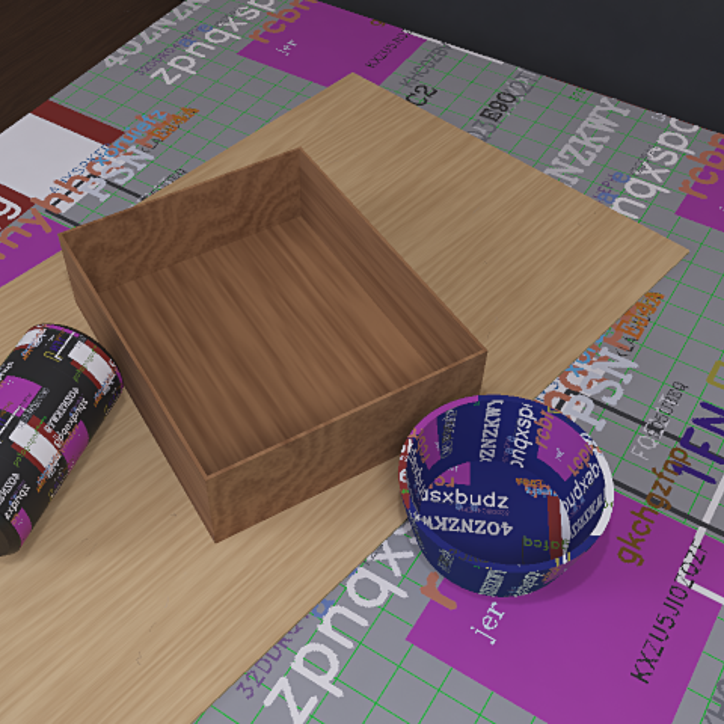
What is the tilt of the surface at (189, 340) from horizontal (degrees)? 0°.
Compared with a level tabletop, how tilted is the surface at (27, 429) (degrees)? 32°.
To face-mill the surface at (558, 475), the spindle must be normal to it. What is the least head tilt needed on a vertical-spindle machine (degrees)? 76°.
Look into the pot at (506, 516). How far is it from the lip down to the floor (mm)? 43 millimeters.
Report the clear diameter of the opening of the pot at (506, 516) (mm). 103 millimeters.
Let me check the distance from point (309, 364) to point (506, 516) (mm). 157 millimeters.
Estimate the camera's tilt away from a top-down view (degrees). 41°.
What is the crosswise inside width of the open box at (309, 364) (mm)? 171 millimeters.
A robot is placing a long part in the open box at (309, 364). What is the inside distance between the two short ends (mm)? 210 millimeters.
